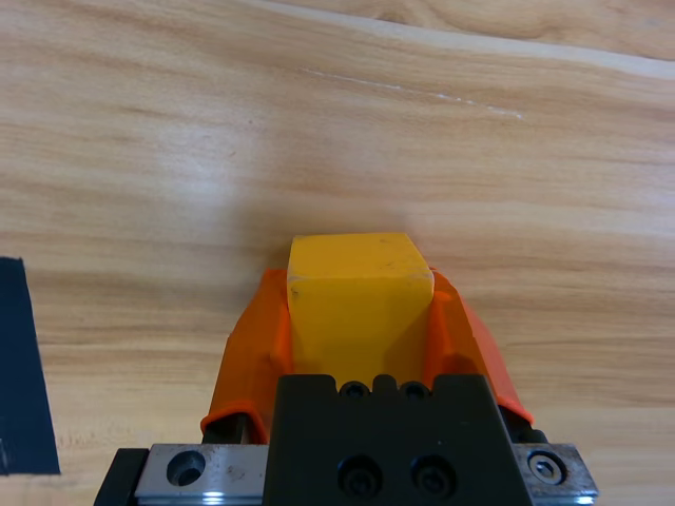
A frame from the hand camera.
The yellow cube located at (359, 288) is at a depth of 11.7 centimeters.
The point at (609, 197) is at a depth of 16.3 centimeters.
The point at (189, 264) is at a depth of 14.9 centimeters.
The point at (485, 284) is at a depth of 17.1 centimeters.
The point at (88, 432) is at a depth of 17.2 centimeters.
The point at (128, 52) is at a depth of 12.1 centimeters.
